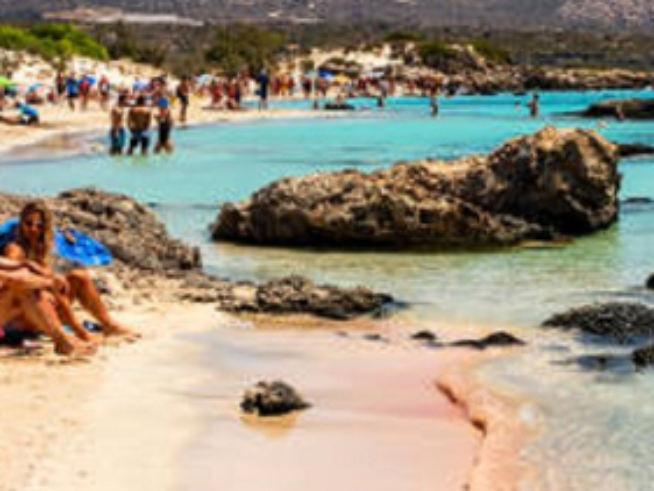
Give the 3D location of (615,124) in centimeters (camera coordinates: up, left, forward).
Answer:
(463, -1106, 5427)

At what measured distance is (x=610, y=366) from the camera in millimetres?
10006

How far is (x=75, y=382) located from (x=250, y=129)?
1555 inches

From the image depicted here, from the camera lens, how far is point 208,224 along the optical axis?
19.7m

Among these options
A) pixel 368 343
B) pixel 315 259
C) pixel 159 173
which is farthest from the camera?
pixel 159 173

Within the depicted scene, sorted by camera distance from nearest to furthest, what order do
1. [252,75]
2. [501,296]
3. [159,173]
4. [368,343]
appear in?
[368,343], [501,296], [159,173], [252,75]

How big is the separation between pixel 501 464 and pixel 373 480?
0.73 meters

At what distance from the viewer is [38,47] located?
6831 cm

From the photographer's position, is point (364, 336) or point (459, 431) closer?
point (459, 431)

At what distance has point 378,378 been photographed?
9.71m

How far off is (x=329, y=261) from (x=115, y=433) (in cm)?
861

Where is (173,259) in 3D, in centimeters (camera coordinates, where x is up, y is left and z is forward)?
(-13, 151, 1481)

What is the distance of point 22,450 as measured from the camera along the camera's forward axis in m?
7.21

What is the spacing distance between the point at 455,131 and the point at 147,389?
38330 mm

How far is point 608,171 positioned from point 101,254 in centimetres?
748

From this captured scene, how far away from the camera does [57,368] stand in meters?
9.47

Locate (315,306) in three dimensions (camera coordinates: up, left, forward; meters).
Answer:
(-0.50, 0.09, 12.25)

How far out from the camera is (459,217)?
56.9 ft

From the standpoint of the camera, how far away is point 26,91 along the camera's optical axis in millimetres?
53467

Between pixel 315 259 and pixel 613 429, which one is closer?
pixel 613 429

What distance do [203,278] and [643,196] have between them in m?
12.2

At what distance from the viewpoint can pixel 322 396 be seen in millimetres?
9106

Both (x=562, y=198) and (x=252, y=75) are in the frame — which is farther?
(x=252, y=75)
